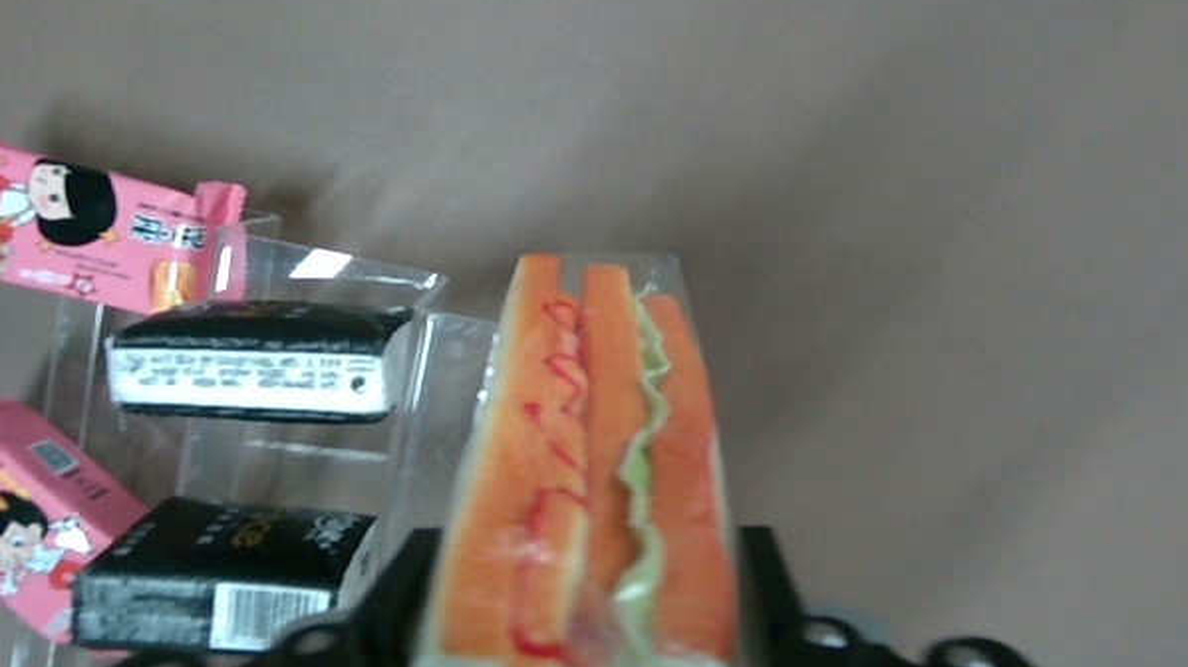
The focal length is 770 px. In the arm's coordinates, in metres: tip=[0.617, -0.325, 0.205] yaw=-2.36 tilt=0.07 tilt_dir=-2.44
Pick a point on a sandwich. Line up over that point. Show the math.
Sandwich: at (587, 467)
Where the gripper would land: (596, 553)
Error right in the image ≈ -0.001 m
Error up in the image ≈ 0.021 m
Image right, in the arm's axes = (cos(yaw), sin(yaw)) = (cos(-2.36), sin(-2.36)) = (-0.710, -0.704)
Image up, in the arm's axes = (-sin(yaw), cos(yaw)) = (0.704, -0.710)
Move = error right * image right + error up * image up = -0.001 * (-0.710, -0.704) + 0.021 * (0.704, -0.710) = (0.015, -0.014) m
New position = tip + move = (0.617, -0.325) + (0.015, -0.014) = (0.632, -0.339) m
Length of the move = sqrt(0.015^2 + (-0.014)^2) = 0.021 m
Already lined up (within 0.02 m)? 0.021 >= 0.02, so no
